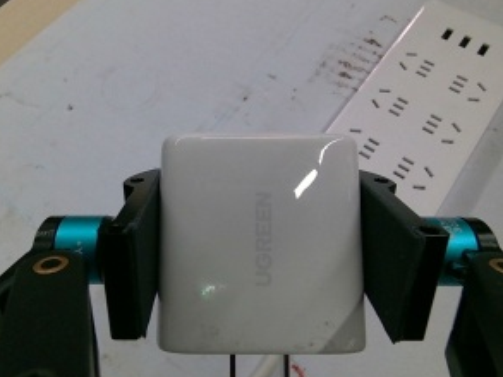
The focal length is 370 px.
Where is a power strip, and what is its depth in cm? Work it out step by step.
Position in the image: (418, 113)
Edges: (378, 67), (483, 132)
Size in pixels = sqrt((483 - 378)^2 + (132 - 67)^2) = 123 px
Real size: about 8.4 cm
Depth = focal length * real size / size in pixels = 370 * 8.4 / 123 = 25.3 cm
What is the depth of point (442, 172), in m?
0.239
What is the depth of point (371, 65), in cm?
31.2
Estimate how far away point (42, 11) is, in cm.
37.0
